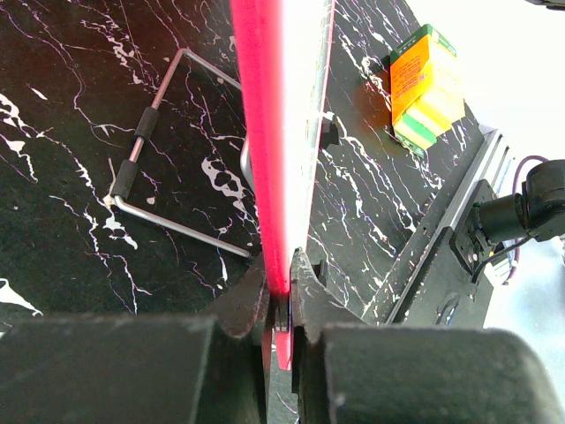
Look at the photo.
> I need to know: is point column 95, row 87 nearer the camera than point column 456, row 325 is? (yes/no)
yes
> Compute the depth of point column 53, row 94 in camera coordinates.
22.3 cm
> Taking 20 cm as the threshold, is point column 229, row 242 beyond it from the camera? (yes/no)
yes
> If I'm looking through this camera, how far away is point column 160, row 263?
23.2 cm
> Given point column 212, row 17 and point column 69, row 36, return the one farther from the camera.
point column 212, row 17
